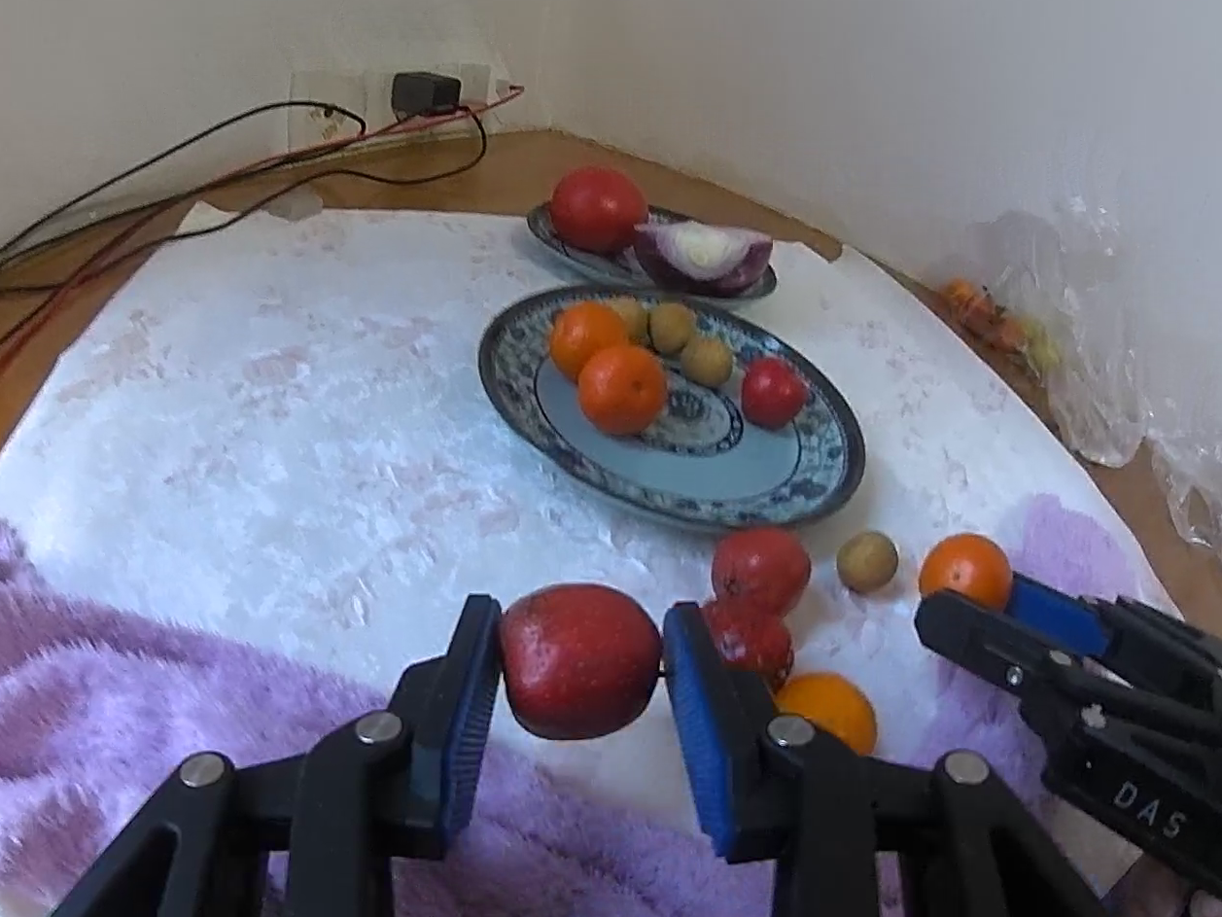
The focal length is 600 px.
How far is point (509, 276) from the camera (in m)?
0.344
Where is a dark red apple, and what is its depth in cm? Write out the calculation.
Pixel: (582, 648)
Edges: (504, 662), (660, 662)
Span in the image = 660 − 504 = 156 px
Physical span ≈ 2.9 cm
Depth = focal length × physical span / span in the image = 600 × 2.9 / 156 = 11.2 cm
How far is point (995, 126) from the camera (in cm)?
44.0
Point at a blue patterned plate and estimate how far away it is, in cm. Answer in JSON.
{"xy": [701, 468], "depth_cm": 23.6}
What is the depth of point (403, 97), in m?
0.510
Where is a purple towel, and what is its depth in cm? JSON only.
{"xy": [107, 709], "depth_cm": 9.5}
